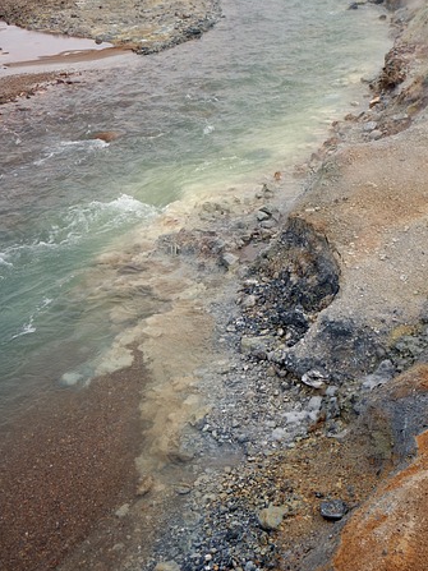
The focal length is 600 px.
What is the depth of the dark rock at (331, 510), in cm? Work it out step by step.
Edges: (319, 510), (347, 510)
Real size ~ 37.4 cm
Size in pixels = 347 - 319 = 28 px
Depth = focal length * real size / size in pixels = 600 * 37.4 / 28 = 801.4 cm
